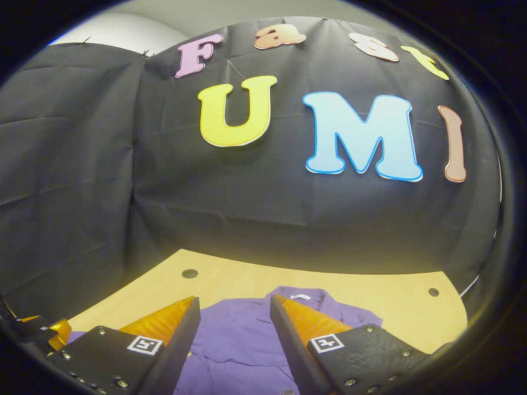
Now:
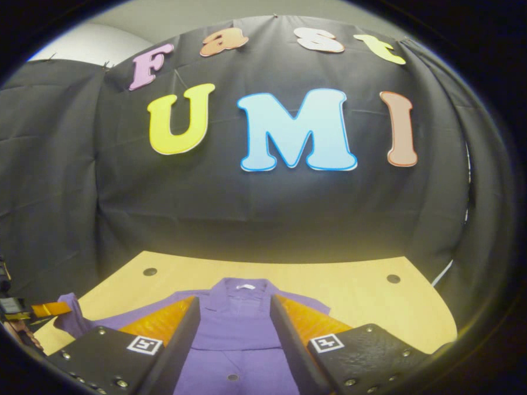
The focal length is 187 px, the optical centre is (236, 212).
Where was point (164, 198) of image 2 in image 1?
[214, 194]
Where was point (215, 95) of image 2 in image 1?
[277, 88]
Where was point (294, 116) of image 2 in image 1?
[364, 120]
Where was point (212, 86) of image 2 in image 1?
[273, 78]
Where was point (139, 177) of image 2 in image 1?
[185, 168]
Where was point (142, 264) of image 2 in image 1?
[180, 264]
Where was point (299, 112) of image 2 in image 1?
[369, 116]
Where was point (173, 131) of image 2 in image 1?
[229, 122]
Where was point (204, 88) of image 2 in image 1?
[265, 79]
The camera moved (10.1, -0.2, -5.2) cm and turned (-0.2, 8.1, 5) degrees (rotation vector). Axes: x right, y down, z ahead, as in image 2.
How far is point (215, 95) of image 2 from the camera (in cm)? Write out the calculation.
Match in image 1: (277, 88)
Lens distortion: too large to triangulate
Depth by eye: about 55.1 cm
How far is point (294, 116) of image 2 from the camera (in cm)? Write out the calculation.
Match in image 1: (364, 120)
Lens distortion: too large to triangulate
Depth by eye: about 48.3 cm
